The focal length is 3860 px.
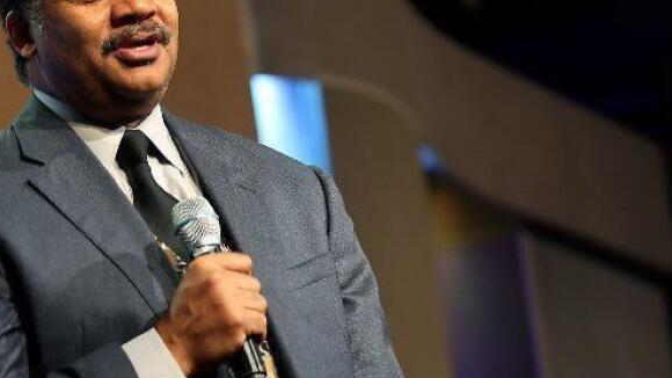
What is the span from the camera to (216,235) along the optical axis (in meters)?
3.55

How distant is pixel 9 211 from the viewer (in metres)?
3.53

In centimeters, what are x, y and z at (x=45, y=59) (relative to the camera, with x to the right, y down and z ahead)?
(-28, -13, 379)

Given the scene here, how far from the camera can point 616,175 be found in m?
12.7

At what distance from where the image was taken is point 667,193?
1326 cm

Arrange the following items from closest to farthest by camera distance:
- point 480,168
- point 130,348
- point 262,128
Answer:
point 130,348 < point 262,128 < point 480,168

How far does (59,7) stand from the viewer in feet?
12.2

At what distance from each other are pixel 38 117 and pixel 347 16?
19.1ft

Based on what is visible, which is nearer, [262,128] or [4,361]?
[4,361]

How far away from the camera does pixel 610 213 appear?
40.5ft

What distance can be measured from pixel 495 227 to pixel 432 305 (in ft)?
5.88

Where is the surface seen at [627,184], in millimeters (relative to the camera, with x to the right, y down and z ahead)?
(965, -14, 12765)

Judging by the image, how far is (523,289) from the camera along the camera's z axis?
444 inches

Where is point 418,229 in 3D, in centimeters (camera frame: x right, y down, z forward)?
(21, 10, 973)

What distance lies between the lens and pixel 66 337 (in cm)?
347

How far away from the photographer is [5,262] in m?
3.50

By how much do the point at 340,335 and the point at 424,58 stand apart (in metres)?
6.84

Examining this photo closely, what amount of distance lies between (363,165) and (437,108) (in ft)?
4.31

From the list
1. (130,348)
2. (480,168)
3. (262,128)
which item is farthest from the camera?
(480,168)

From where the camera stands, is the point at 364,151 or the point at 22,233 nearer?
the point at 22,233

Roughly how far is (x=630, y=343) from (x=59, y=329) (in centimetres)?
890

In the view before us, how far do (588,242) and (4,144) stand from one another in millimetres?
8410

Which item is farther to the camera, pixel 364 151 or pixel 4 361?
pixel 364 151
